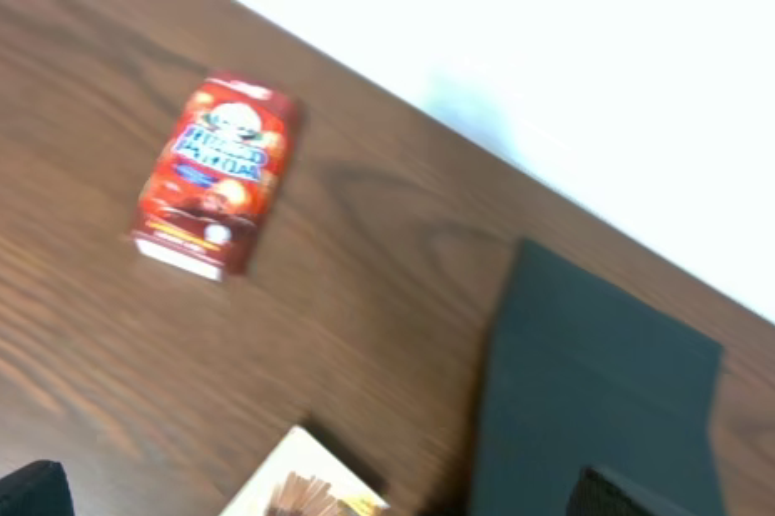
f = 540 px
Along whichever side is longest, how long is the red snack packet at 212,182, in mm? 143 millimetres
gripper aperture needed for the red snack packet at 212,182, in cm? 7.9 centimetres
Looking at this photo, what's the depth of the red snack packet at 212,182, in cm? 36.7 centimetres
